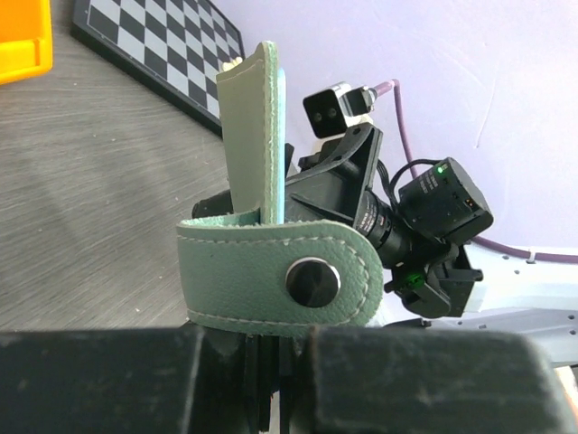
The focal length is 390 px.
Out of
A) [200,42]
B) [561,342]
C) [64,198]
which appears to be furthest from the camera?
[200,42]

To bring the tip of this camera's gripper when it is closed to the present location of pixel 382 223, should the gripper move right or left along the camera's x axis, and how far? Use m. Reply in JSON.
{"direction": "right", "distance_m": 0.089}

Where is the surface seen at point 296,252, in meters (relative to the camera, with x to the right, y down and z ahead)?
(0.001, 0.007, 0.073)

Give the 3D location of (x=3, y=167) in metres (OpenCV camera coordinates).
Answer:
(-0.217, -0.037, 0.285)

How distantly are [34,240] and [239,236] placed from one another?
0.277m

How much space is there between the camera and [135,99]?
449mm

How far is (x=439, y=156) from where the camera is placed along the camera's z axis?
719 millimetres

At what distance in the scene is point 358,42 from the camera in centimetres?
70.4

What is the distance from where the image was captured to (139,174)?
1.332 feet

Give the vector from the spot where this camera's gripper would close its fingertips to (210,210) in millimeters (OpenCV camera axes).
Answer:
(-51, -24, 144)

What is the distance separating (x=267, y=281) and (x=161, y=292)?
320mm

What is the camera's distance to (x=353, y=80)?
72.5cm

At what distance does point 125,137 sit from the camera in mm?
411

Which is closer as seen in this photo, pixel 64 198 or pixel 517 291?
pixel 64 198

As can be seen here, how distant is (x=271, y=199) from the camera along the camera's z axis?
0.299 ft

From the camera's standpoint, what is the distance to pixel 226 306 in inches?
3.13

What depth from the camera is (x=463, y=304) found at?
38.8 cm

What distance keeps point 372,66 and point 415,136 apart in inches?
5.90

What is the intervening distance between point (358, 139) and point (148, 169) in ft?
0.797

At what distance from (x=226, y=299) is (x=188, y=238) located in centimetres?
1.5

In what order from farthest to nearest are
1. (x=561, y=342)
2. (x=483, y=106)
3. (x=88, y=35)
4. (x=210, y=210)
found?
1. (x=483, y=106)
2. (x=561, y=342)
3. (x=88, y=35)
4. (x=210, y=210)

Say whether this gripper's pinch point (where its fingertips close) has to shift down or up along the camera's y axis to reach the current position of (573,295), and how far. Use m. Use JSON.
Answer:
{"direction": "down", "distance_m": 0.057}

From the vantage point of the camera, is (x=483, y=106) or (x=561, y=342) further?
(x=483, y=106)

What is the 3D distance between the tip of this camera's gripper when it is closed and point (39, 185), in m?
0.251

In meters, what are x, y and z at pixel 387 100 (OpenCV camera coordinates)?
(0.180, -0.212, 0.717)

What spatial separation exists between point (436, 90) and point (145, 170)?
523mm
